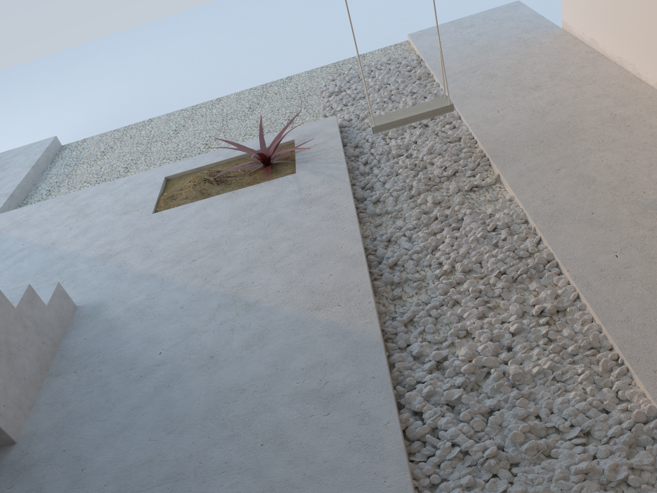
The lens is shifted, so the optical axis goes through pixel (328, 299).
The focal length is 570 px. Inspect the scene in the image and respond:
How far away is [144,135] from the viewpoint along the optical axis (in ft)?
17.9

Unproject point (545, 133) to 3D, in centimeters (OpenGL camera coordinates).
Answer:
(129, 99, -336)

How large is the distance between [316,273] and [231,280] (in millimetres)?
476

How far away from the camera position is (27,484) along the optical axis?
2.25 m

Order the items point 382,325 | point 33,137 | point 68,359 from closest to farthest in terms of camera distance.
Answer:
point 382,325, point 68,359, point 33,137

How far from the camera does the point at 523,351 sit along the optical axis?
86.3 inches

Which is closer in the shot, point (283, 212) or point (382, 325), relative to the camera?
point (382, 325)

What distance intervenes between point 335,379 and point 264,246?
3.76 feet

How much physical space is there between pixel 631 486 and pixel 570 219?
1370 millimetres

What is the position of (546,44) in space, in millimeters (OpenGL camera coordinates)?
(1681, 1971, -4372)

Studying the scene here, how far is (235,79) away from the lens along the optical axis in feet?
27.3

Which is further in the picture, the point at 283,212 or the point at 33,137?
the point at 33,137

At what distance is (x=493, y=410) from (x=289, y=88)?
13.9ft

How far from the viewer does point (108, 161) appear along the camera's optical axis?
17.0ft

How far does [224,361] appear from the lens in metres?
2.50

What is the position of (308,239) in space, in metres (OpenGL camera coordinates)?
(-0.11, 0.33, -3.07)

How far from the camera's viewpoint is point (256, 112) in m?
5.11

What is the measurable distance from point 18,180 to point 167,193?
204 centimetres

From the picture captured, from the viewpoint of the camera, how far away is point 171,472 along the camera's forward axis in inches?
82.9

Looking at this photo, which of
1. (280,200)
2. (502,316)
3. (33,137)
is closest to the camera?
(502,316)

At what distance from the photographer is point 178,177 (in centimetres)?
425

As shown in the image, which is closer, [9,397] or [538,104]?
[9,397]

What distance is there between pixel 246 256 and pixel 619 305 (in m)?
1.84
